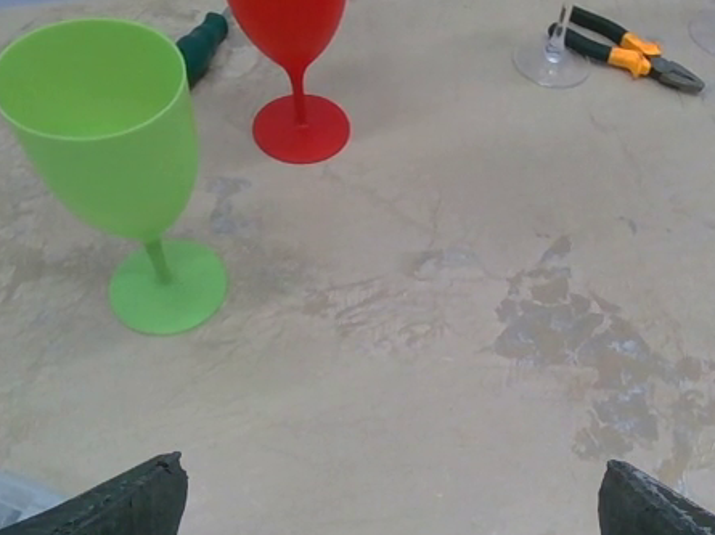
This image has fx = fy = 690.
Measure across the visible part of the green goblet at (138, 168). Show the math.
Actual size ≈ 18.0 cm
Opposite edges: (57, 24), (218, 308)
Size in pixels = √((218 − 57)² + (308 − 24)²) = 326 px
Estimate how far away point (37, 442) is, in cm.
39.2
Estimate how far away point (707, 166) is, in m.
0.559
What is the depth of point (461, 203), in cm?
51.3
